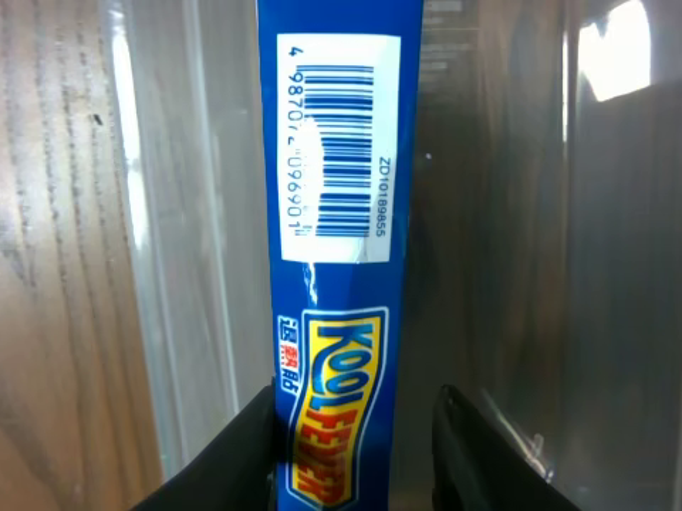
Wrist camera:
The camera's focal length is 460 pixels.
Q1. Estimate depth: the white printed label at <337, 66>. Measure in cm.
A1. roughly 6.8cm

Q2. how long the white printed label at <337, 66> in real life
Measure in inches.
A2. roughly 1.3in

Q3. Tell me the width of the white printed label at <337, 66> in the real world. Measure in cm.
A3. roughly 1.8cm

